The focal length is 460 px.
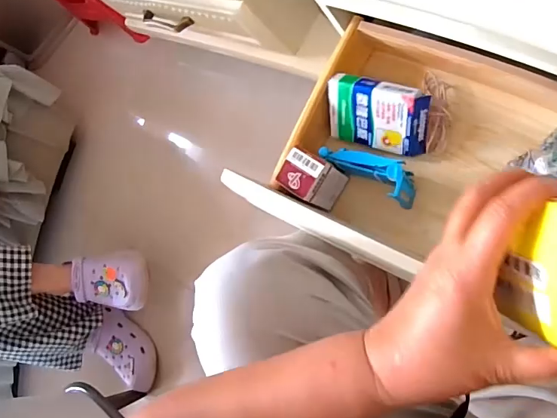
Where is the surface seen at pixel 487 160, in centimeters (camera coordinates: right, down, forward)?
(24.2, -5.9, 50.0)

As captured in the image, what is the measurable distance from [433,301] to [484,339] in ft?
0.101

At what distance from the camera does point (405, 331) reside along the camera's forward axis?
0.219 meters

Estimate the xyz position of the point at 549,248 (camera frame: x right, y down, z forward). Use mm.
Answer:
(122, 18, 184)

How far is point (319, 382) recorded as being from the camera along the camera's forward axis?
0.230 m

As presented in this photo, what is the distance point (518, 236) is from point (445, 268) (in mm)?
42

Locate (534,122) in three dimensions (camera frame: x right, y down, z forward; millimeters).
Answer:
(285, -103, 461)

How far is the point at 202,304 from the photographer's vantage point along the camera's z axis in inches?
13.87

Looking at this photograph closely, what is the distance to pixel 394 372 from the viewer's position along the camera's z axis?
21.4cm

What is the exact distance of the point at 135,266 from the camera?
2.697 feet

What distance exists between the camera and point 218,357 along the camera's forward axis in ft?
1.094

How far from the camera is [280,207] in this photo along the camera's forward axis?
0.477 meters

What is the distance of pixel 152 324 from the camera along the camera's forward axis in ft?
3.166

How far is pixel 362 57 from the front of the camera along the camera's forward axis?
0.580 metres

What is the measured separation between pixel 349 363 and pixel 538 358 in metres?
0.095
